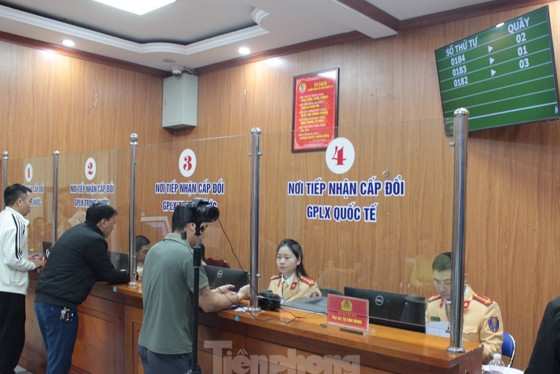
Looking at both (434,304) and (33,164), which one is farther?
(33,164)

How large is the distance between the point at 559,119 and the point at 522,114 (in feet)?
0.68

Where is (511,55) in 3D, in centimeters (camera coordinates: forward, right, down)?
(316, 144, -82)

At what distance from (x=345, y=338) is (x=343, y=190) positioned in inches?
25.5

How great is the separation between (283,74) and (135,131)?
1.83 meters

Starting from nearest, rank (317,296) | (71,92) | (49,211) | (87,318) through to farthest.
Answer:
(317,296) → (87,318) → (49,211) → (71,92)

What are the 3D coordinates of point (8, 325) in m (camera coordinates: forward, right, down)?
(3.60, -1.92, 0.98)

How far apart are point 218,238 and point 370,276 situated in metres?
1.04

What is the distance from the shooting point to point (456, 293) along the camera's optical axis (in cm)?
194

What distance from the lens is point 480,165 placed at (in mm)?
3623

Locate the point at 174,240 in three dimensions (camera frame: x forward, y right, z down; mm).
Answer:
(2372, -493, 247)

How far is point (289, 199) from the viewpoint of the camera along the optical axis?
2560 mm

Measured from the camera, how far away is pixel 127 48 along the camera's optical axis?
503 centimetres

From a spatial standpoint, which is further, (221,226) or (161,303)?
(221,226)

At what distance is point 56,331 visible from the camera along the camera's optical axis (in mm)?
3000

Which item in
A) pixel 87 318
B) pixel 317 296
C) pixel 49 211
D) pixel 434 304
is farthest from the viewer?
pixel 49 211

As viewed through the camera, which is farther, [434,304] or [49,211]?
[49,211]

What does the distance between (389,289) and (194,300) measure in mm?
846

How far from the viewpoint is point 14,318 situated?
11.9ft

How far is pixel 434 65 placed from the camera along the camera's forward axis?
389cm

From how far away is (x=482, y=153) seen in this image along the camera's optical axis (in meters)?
3.62

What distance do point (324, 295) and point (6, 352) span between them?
252cm

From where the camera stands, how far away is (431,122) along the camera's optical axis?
2006 millimetres
